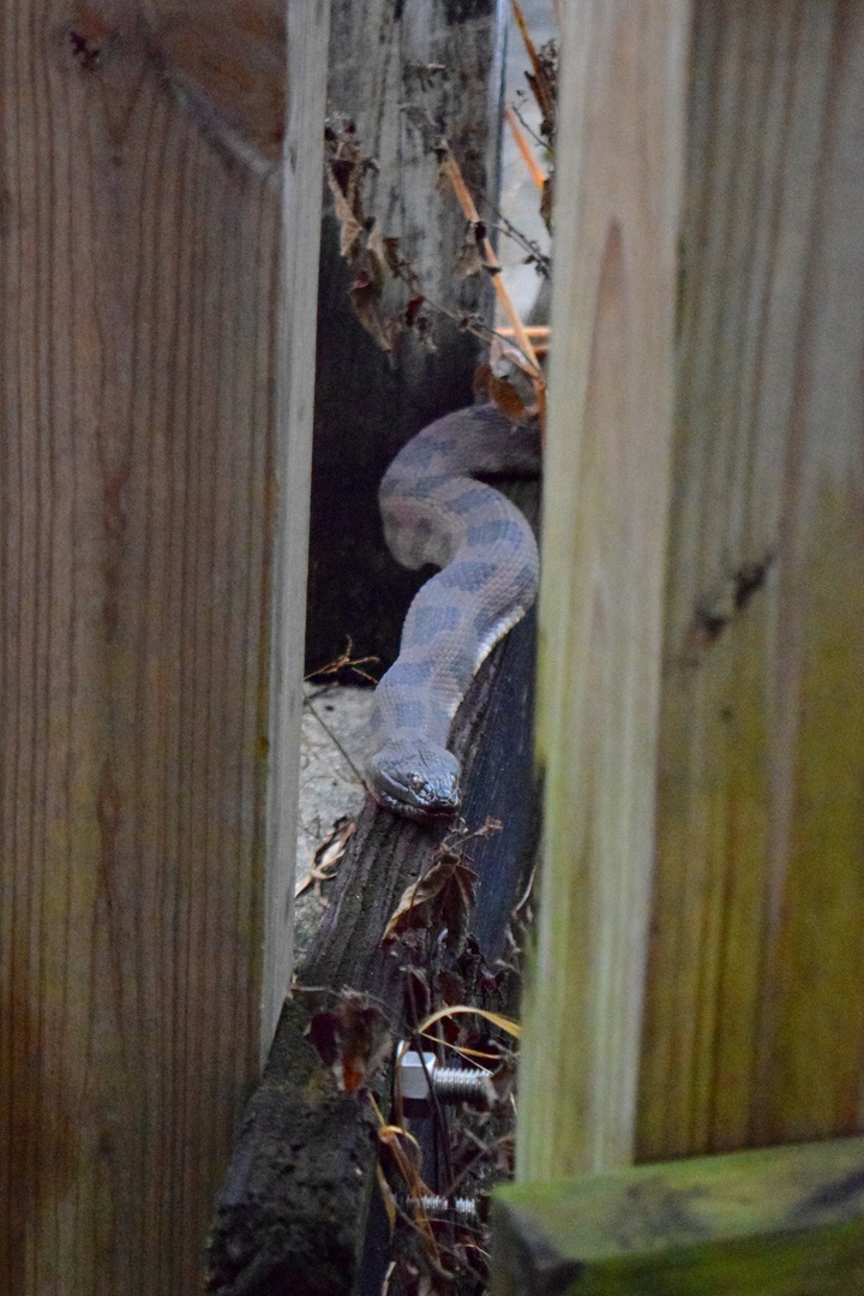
(1) How far does the dried brown leaf at pixel (437,902) lie from the point of view of this shot?
Solution: 927 mm.
(2) Kindly provide the distance between the metal bolt at pixel (443,1080) and the dried brown leaf at pixel (437,902).
Solution: 127 mm.
(3) Report the depth value at the metal bolt at pixel (443,1080).
Solution: 814 mm.
(4) Does the camera see the surface at (75,984) from a shorter distance than the surface at (661,639)? Write 1 for yes and 0 for no.
Solution: 0
(5) How far away does the surface at (807,996) sit from the point where this was shot?
Solution: 648 mm.
(6) How far from the camera would you say the surface at (181,175) is?
Solution: 728 mm.
(7) How much distance lies between the surface at (661,639) and the surface at (181,175), point to point?
Solution: 250 mm.
